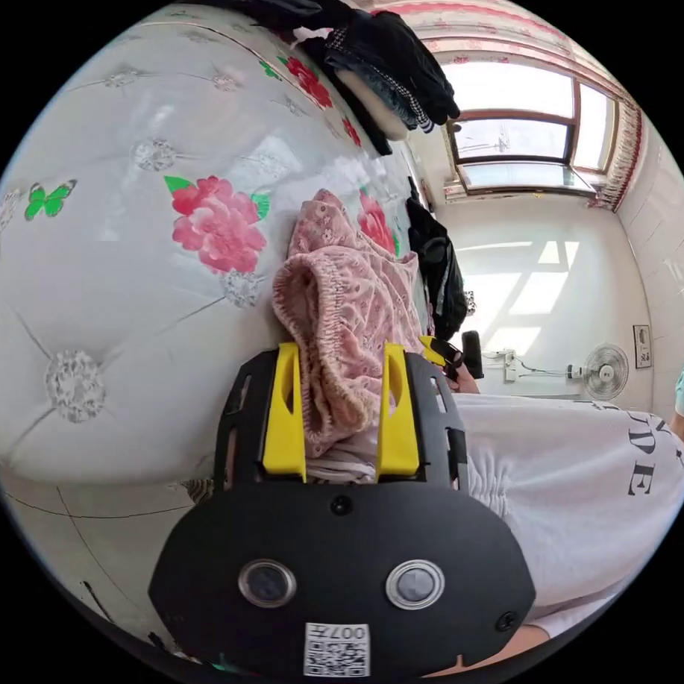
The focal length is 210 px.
Depth estimate for pixel (213,334), please. (Unit: centimeters) -> ~13 cm
Depth estimate for pixel (305,192), please. (Unit: centimeters) -> ~23 cm
Depth estimate for pixel (208,233), please. (Unit: centimeters) -> ~12 cm
Depth estimate for pixel (302,237), please. (Unit: centimeters) -> ~19 cm
